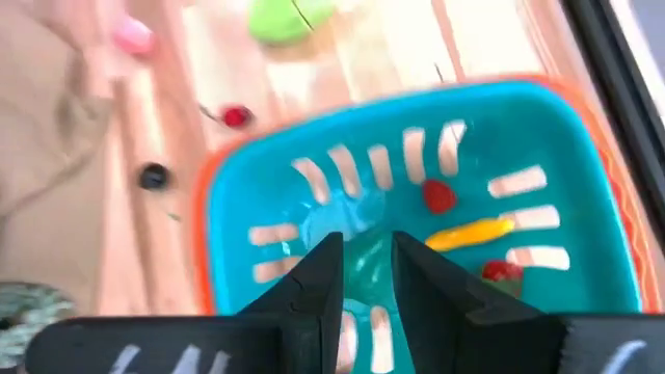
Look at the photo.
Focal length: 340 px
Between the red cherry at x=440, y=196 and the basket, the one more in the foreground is the basket.
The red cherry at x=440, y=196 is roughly 2.4 cm across.
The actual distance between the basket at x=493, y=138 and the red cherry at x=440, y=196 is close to 5.8 cm.
